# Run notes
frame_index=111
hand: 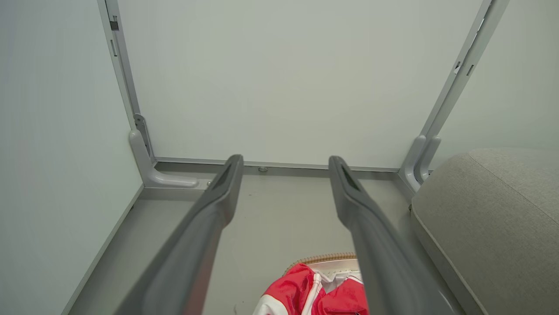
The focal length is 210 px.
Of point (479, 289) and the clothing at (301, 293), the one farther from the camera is point (479, 289).
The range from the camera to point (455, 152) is 83.6cm.
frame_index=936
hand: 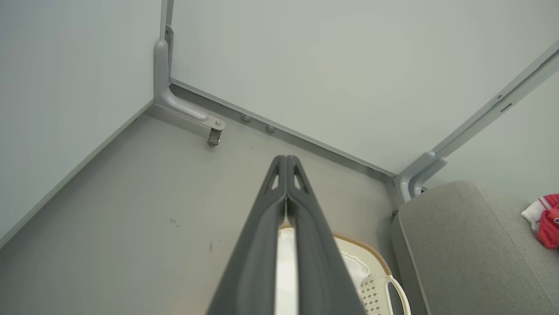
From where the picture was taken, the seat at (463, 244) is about 45.0cm away.
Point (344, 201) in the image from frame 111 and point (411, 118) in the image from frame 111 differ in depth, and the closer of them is point (344, 201) in the image from frame 111.
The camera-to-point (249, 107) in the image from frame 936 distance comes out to 73.6cm.
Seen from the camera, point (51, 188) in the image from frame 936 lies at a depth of 34.9cm.
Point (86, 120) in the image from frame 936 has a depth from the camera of 37.3cm.
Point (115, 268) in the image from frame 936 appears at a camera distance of 38.8cm.
